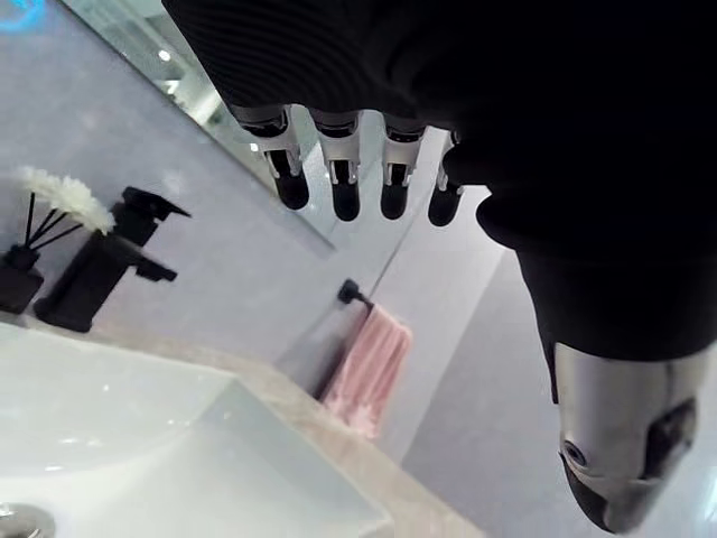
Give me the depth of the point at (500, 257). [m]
Estimated at 1.536 m.
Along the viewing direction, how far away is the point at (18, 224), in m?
It's roughly 0.397 m from the lens.
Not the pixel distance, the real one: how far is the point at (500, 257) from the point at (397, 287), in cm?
The distance is about 69.8 cm.
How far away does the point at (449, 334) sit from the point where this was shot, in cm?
It's 141.5 cm away.
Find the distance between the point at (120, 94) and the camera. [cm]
Its depth is about 45.6 cm.
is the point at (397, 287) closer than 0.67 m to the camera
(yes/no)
no
